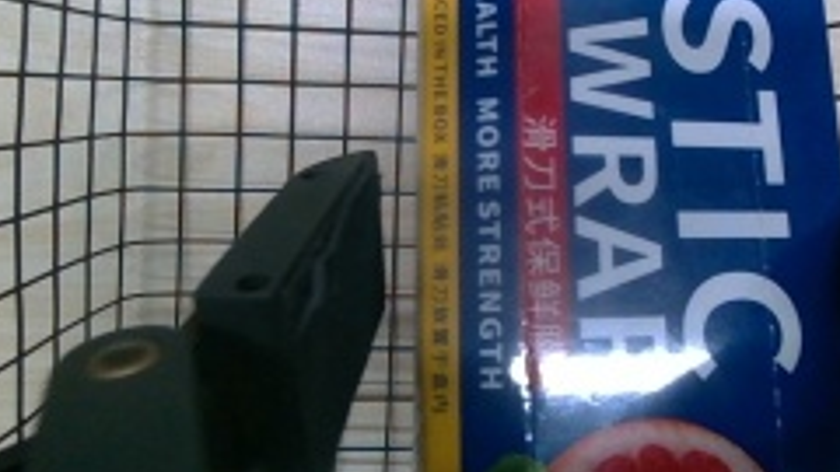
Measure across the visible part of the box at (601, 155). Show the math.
Physical size ~ 4.3 cm
Edge pixels: (421, 155), (838, 155)
Size in the image = 838 - 421 = 417 px
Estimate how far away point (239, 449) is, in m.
0.072
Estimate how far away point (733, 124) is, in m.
0.077
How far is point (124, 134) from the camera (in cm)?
17.9
